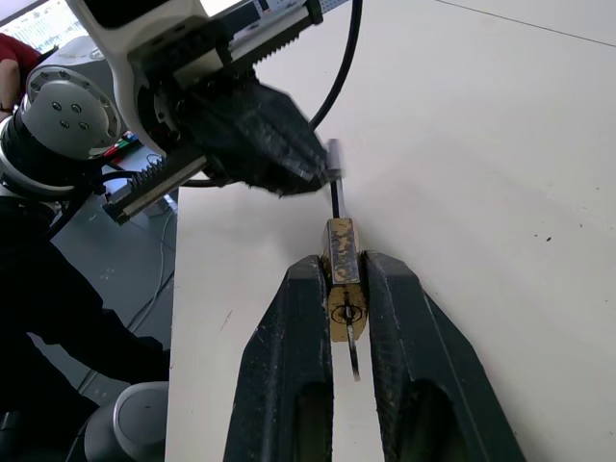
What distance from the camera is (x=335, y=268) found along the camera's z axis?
0.091 meters

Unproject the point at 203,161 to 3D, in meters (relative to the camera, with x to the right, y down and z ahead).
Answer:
(-0.038, -0.026, 0.141)

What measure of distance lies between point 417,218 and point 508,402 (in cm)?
10.9

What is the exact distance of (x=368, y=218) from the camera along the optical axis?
0.784 ft

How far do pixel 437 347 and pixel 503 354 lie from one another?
0.112m

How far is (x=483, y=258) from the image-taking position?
0.610ft

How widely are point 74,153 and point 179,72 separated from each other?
13.5cm

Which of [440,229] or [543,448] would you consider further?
[440,229]

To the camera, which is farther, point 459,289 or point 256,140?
point 459,289

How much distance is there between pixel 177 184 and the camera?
143 millimetres

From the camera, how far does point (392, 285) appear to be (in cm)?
7.5

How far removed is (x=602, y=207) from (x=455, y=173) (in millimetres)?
77

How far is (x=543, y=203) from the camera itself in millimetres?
192

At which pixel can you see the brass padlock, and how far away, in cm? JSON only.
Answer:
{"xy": [344, 254], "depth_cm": 9.4}

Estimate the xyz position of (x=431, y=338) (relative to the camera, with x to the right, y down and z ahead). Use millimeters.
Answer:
(22, 18, 65)

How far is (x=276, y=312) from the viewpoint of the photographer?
0.239 feet

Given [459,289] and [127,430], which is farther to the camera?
[127,430]

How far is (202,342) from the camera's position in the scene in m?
0.226
